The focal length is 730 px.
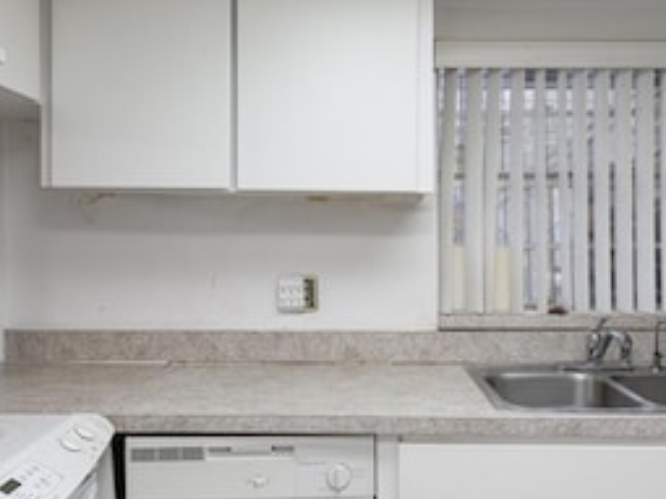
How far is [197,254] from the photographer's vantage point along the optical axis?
2390mm

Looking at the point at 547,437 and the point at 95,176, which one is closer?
the point at 547,437

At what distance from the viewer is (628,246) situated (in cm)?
238

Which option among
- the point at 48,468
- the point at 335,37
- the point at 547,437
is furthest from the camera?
the point at 335,37

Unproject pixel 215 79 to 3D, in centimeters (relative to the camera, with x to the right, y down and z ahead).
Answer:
(-32, -47, 205)

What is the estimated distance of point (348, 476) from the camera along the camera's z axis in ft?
5.66

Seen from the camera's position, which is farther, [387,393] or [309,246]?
[309,246]

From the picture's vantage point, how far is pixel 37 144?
238 centimetres

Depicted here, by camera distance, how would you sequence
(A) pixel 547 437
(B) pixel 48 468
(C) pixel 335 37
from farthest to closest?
(C) pixel 335 37 > (A) pixel 547 437 > (B) pixel 48 468

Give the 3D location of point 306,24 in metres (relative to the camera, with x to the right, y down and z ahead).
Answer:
(-0.07, -0.63, 2.05)

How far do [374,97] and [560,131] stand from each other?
71cm

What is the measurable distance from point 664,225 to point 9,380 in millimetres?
2070

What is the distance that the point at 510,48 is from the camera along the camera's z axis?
234 cm

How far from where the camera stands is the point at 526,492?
1.69 metres

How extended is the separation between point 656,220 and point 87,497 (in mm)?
1891

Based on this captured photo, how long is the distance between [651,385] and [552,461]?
28.4 inches

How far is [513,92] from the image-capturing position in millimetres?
2378

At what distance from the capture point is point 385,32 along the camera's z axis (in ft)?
6.70

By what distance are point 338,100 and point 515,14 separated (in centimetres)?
74

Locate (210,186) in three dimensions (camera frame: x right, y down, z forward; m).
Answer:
(-0.34, -0.18, 2.08)

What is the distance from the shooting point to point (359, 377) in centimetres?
211

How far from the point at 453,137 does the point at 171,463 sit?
1.33 metres
